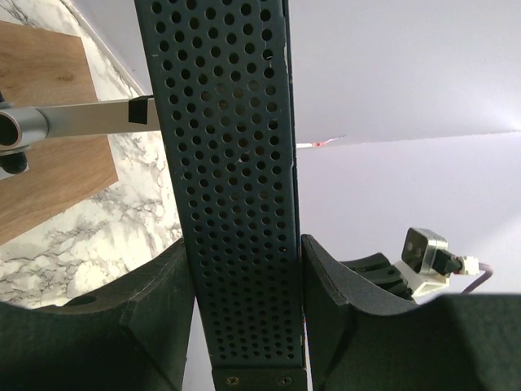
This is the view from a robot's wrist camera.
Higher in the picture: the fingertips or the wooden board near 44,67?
the wooden board near 44,67
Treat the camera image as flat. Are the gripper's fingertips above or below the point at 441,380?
above
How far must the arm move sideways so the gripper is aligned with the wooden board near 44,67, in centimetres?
left: 26.7 cm
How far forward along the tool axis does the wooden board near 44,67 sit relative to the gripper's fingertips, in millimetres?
299 mm
